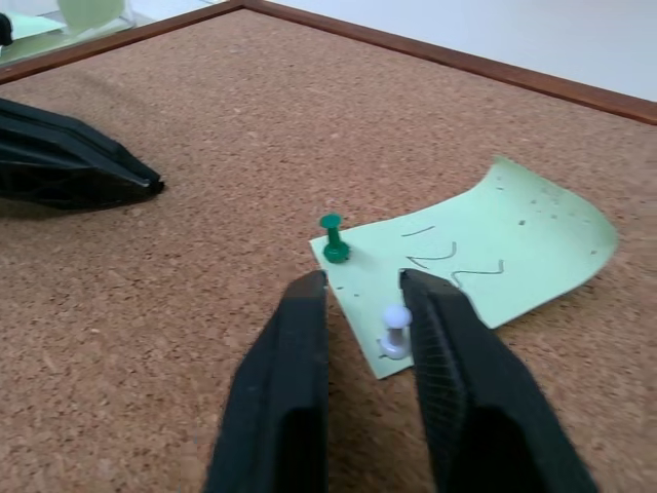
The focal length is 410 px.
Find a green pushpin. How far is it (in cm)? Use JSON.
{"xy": [333, 237], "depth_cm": 11.8}
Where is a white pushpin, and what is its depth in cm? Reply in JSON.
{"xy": [393, 330], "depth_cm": 9.3}
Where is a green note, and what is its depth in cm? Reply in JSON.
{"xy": [466, 263], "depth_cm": 11.9}
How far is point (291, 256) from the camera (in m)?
0.125
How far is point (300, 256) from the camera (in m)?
0.124
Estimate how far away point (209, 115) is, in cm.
19.0
